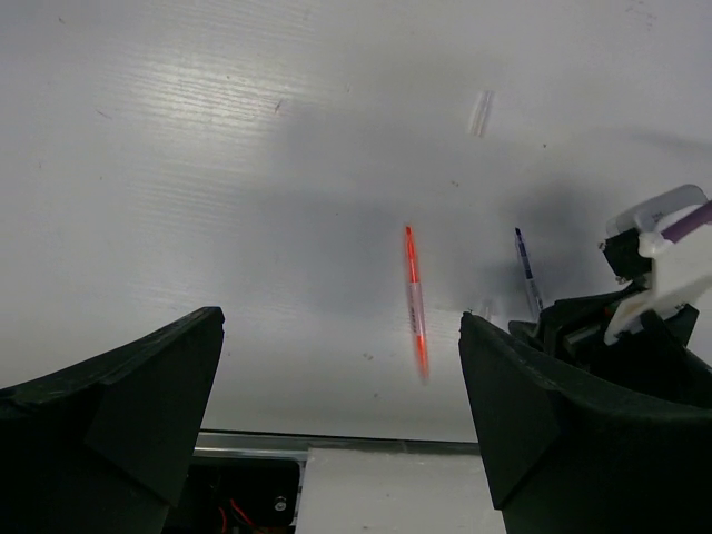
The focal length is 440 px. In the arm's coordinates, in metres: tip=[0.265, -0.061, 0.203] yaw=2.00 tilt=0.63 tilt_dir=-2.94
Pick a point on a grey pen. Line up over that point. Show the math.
Grey pen: at (532, 292)
Going straight down, the gripper lands at: (307, 224)
Offset right in the image ~ 0.192 m
Offset up in the image ~ -0.063 m
Image right, in the arm's axes = (cos(yaw), sin(yaw)) = (cos(2.00), sin(2.00)) = (-0.416, 0.909)
Image up, in the arm's axes = (-sin(yaw), cos(yaw)) = (-0.909, -0.416)
Move = offset right * image right + offset up * image up = 0.192 * (-0.416, 0.909) + (-0.063) * (-0.909, -0.416) = (-0.023, 0.201) m
Goal = tip + move = (0.265, -0.061) + (-0.023, 0.201) = (0.242, 0.140) m
Length of the move = sqrt((-0.023)**2 + 0.201**2) = 0.202 m
Lined up to begin with (within 0.02 m)? 0.202 >= 0.02, so no
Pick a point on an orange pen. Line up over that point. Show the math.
Orange pen: at (416, 310)
Going straight down, the gripper lands at: (307, 224)
Offset right in the image ~ 0.089 m
Offset up in the image ~ -0.075 m
Image right, in the arm's axes = (cos(yaw), sin(yaw)) = (cos(2.00), sin(2.00)) = (-0.416, 0.909)
Image up, in the arm's axes = (-sin(yaw), cos(yaw)) = (-0.909, -0.416)
Move = offset right * image right + offset up * image up = 0.089 * (-0.416, 0.909) + (-0.075) * (-0.909, -0.416) = (0.031, 0.112) m
Goal = tip + move = (0.265, -0.061) + (0.031, 0.112) = (0.296, 0.051) m
Length of the move = sqrt(0.031**2 + 0.112**2) = 0.116 m
Lined up to begin with (within 0.02 m)? 0.116 >= 0.02, so no
